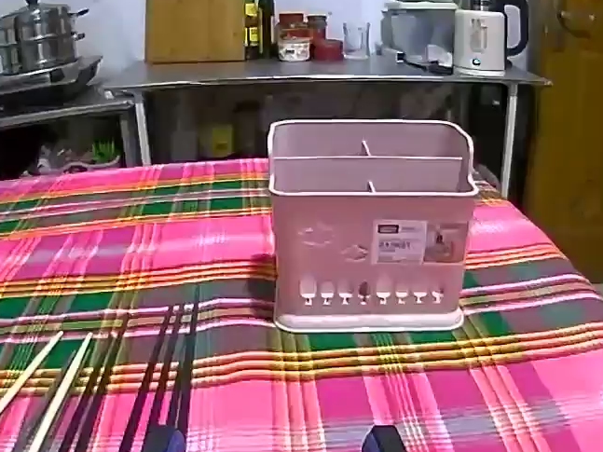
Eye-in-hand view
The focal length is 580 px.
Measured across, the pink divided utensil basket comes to 14.1 centimetres.
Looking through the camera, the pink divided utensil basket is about 38.5 centimetres away.
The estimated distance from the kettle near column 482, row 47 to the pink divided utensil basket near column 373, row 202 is 123.2 centimetres.
